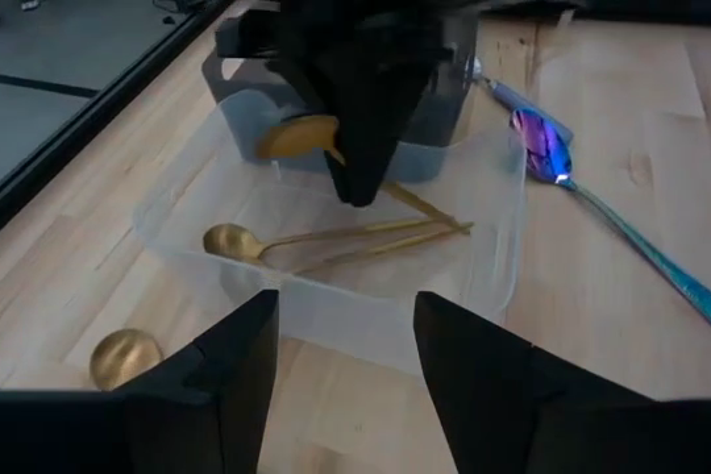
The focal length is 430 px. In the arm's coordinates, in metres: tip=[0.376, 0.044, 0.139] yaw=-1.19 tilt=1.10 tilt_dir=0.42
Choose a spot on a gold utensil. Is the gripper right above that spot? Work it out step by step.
Gold utensil: at (125, 354)
Spot straight below the gripper: (356, 472)
Gap right in the picture ≈ -0.130 m
Gap up in the picture ≈ 0.060 m
Picture right, in the arm's axes = (cos(yaw), sin(yaw)) = (cos(-1.19), sin(-1.19)) = (0.372, -0.928)
Picture up, in the arm's axes = (-sin(yaw), cos(yaw)) = (0.928, 0.372)
Move = gap right × picture right + gap up × picture up = -0.130 × (0.372, -0.928) + 0.060 × (0.928, 0.372) = (0.007, 0.143) m
New position = tip + move = (0.376, 0.044) + (0.007, 0.143) = (0.383, 0.187) m
Distance to move = √(0.007² + 0.143²) = 0.143 m
Lined up (within 0.02 m)? 0.143 ≥ 0.02, so no
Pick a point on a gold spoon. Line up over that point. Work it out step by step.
Gold spoon: at (231, 242)
Spot straight below the gripper: (356, 472)
Gap right in the picture ≈ -0.075 m
Gap up in the picture ≈ 0.131 m
Picture right, in the arm's axes = (cos(yaw), sin(yaw)) = (cos(-1.19), sin(-1.19)) = (0.372, -0.928)
Picture up, in the arm's axes = (-sin(yaw), cos(yaw)) = (0.928, 0.372)
Move = gap right × picture right + gap up × picture up = -0.075 × (0.372, -0.928) + 0.131 × (0.928, 0.372) = (0.094, 0.118) m
New position = tip + move = (0.376, 0.044) + (0.094, 0.118) = (0.470, 0.162) m
Distance to move = √(0.094² + 0.118²) = 0.151 m
Lined up before the move (within 0.02 m)? 0.151 ≥ 0.02, so no
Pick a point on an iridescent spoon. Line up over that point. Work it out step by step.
Iridescent spoon: at (547, 152)
Spot straight below the gripper: (356, 472)
Gap right in the picture ≈ 0.159 m
Gap up in the picture ≈ 0.211 m
Picture right, in the arm's axes = (cos(yaw), sin(yaw)) = (cos(-1.19), sin(-1.19)) = (0.372, -0.928)
Picture up, in the arm's axes = (-sin(yaw), cos(yaw)) = (0.928, 0.372)
Move = gap right × picture right + gap up × picture up = 0.159 × (0.372, -0.928) + 0.211 × (0.928, 0.372) = (0.255, -0.069) m
New position = tip + move = (0.376, 0.044) + (0.255, -0.069) = (0.631, -0.025) m
Distance to move = √(0.255² + (-0.069)²) = 0.264 m
Lined up before the move (within 0.02 m)? 0.264 ≥ 0.02, so no
